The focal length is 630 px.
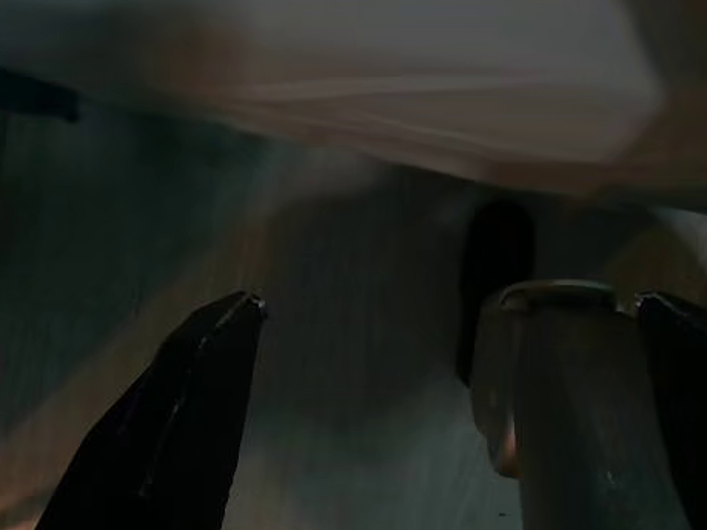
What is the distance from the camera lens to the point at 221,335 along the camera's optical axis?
0.300ft

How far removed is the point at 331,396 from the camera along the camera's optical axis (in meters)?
0.66

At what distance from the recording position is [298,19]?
23.7 cm

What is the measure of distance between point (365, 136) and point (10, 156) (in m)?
0.50

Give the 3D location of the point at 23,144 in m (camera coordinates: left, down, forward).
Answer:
(0.334, -0.123, 0.660)

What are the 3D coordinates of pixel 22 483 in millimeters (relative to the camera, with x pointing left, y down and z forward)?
(354, 234, 706)

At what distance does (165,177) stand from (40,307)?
7.62 inches

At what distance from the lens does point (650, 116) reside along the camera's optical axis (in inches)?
8.67

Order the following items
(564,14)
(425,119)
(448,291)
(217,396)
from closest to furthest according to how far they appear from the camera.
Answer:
(217,396) < (564,14) < (425,119) < (448,291)

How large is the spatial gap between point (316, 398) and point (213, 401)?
584 mm

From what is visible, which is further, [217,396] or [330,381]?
[330,381]

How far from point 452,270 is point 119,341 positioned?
355mm

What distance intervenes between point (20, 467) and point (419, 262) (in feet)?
1.58

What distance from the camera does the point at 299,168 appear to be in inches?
25.00

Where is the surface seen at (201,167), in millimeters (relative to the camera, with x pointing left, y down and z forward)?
(154, -99, 649)

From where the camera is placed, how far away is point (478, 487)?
644 millimetres

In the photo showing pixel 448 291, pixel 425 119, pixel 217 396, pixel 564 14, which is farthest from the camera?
pixel 448 291

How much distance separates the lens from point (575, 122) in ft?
0.78

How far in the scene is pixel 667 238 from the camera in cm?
59.2

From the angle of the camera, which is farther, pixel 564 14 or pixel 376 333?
pixel 376 333

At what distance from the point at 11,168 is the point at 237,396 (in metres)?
0.66

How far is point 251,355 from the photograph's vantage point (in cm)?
10.8

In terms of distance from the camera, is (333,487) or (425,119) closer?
(425,119)
